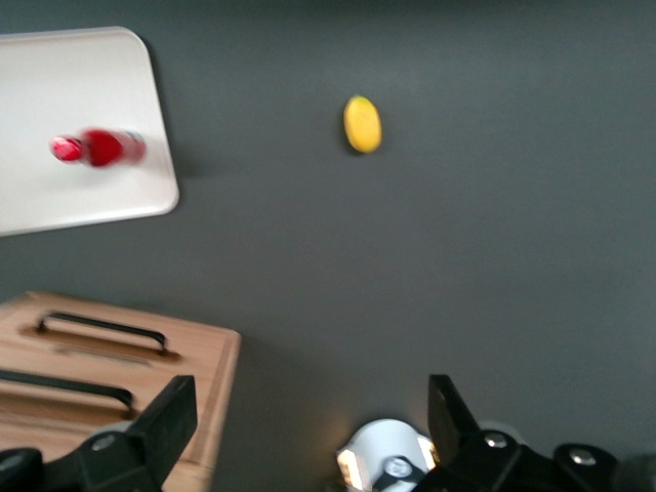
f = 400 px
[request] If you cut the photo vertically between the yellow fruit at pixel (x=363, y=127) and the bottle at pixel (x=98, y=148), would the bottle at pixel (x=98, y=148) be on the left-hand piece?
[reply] yes
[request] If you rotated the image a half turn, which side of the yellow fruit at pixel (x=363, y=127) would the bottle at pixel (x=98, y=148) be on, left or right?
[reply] right
